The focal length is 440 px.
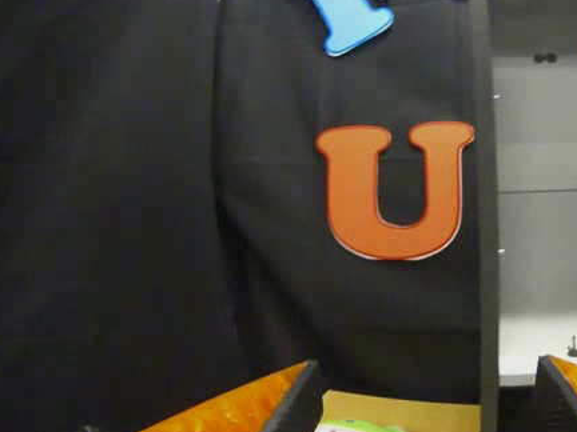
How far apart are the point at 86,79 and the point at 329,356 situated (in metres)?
0.782

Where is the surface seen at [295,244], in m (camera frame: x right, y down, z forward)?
(0.013, 0.065, 0.859)

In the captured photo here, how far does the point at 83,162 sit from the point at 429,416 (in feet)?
2.679

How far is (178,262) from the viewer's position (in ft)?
2.740

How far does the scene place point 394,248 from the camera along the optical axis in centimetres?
76.7

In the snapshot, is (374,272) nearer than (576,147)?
No

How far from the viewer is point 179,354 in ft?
2.725

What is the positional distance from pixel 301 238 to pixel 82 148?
1.551ft

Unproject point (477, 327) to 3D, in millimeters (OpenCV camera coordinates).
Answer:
(332, 243, 700)

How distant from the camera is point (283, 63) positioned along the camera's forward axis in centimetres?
86.2

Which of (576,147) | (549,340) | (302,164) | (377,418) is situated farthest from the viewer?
(302,164)

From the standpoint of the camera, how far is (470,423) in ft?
2.080

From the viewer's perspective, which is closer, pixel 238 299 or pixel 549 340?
pixel 549 340

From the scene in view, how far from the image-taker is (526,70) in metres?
0.471

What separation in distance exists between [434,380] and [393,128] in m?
0.574

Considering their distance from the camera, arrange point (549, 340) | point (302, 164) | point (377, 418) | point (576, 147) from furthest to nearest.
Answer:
point (302, 164)
point (377, 418)
point (576, 147)
point (549, 340)

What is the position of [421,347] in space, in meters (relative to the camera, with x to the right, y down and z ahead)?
(0.239, 0.295, 0.757)

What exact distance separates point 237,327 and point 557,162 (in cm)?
74.6

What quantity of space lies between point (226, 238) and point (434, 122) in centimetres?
50.8

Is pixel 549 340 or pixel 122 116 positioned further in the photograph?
pixel 122 116

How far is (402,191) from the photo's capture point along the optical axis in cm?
76.1

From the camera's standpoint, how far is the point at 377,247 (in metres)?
0.783

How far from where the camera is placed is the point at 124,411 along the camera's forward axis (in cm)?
74.9
